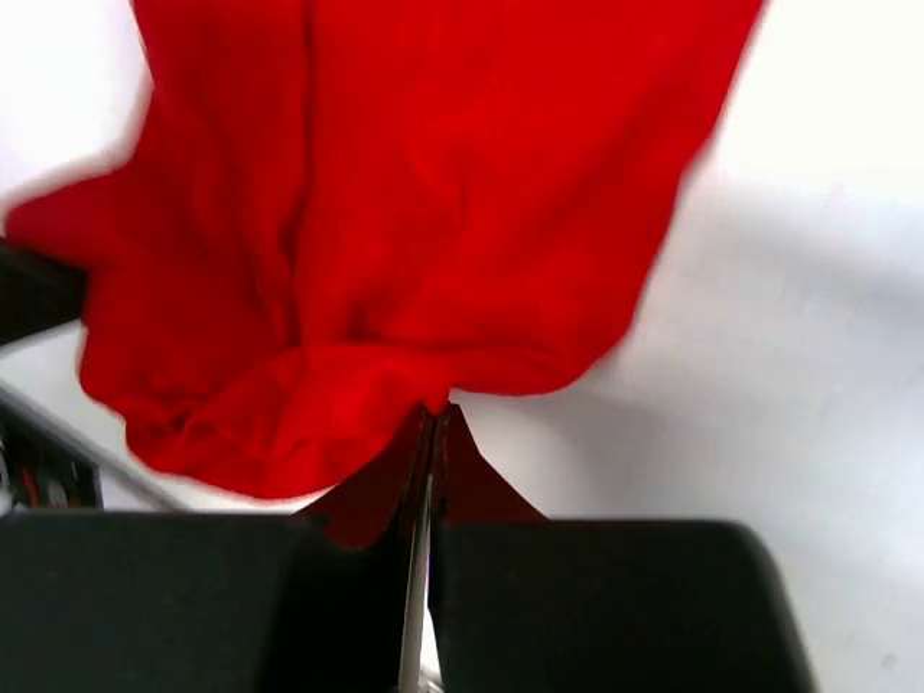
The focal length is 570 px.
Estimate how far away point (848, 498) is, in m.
0.181
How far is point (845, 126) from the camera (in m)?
0.152
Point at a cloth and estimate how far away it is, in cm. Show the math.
Pixel: (406, 217)
Edges: (36, 249), (657, 249)
Span in pixels = 657 − 36 = 621 px
Real span ≈ 20.2 cm
Distance = focal length × real span / span in pixels = 570 × 20.2 / 621 = 18.5 cm
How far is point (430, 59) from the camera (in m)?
0.184
